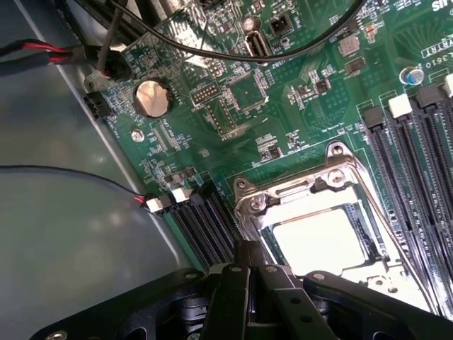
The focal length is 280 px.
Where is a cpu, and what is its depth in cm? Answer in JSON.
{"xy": [323, 240], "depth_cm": 15.8}
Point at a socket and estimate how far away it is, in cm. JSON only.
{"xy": [244, 205], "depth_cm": 16.9}
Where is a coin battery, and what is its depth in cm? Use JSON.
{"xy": [153, 97], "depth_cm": 15.5}
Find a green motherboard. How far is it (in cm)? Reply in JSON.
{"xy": [283, 107], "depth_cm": 14.3}
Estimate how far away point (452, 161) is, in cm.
12.9
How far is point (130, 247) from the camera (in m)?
0.165
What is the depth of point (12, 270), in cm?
10.9
